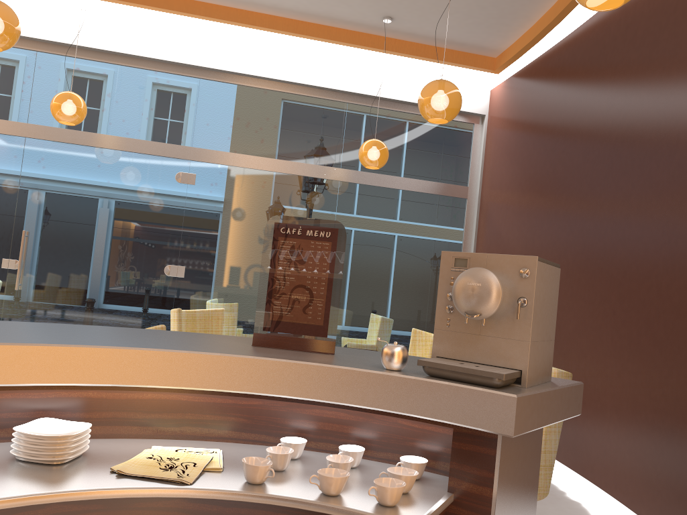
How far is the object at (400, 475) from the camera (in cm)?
147.3
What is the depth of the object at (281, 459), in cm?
154.7
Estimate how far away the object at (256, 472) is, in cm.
143.6
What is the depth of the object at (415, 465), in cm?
159.0
